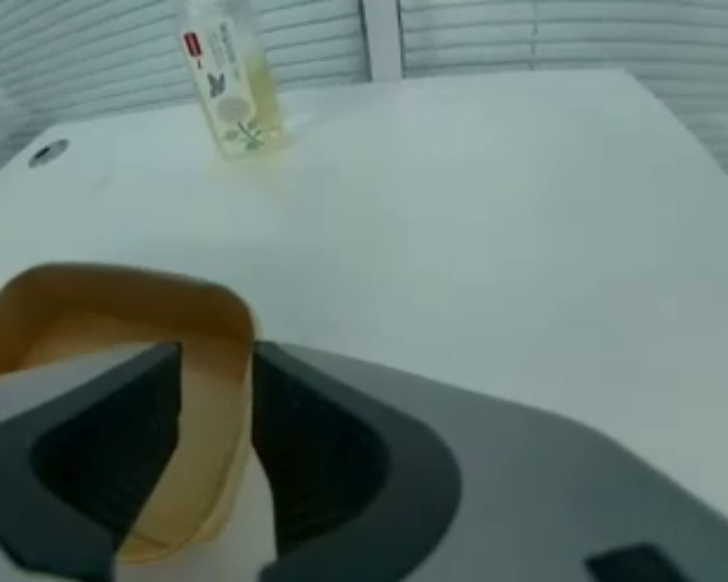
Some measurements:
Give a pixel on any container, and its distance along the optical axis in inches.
(93, 319), 6.7 inches

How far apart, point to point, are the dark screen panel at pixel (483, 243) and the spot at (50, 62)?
I can't tell, because I don't see any dark screen panel.

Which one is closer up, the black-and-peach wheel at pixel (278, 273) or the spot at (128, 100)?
I don't see the black-and-peach wheel anywhere in the frame.

